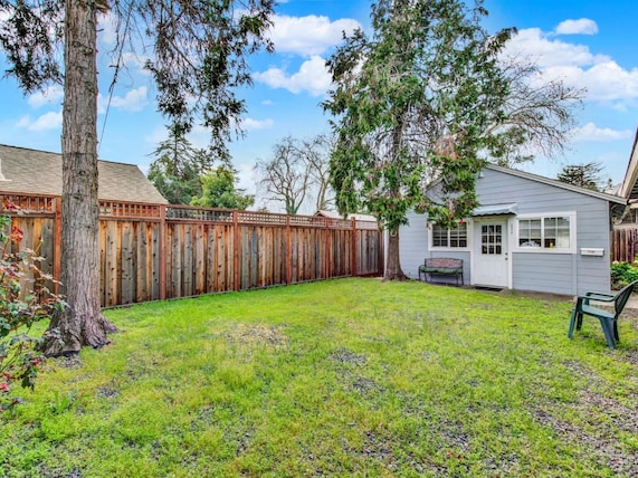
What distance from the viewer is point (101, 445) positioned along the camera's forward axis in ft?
6.80

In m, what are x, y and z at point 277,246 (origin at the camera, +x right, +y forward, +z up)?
(-1.17, 8.81, -0.20)

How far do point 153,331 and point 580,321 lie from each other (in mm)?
6124

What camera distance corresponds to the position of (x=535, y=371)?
3360 mm

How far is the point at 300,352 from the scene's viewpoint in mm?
3743

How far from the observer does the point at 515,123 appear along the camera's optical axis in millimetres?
12369

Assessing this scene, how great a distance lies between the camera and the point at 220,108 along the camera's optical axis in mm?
5643

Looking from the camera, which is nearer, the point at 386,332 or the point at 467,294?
the point at 386,332

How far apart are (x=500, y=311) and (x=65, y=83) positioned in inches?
299

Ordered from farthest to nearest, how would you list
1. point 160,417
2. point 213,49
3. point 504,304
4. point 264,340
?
1. point 504,304
2. point 213,49
3. point 264,340
4. point 160,417

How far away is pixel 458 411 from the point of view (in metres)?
2.58

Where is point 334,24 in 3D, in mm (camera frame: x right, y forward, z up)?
(443, 9370, 6324)

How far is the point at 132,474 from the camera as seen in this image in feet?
5.98

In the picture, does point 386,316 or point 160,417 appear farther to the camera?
point 386,316

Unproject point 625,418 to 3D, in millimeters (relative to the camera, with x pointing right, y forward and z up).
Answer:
(2384, 2574, -1401)

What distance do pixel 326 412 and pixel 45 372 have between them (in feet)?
9.28

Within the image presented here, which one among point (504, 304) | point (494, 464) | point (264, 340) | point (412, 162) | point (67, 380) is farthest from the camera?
point (412, 162)

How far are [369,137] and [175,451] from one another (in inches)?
334

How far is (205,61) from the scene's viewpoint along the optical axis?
5162mm

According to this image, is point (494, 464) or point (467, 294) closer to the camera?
point (494, 464)

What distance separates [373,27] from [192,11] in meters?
6.70

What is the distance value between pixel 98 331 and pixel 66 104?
283 cm

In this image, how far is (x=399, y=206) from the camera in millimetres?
8416
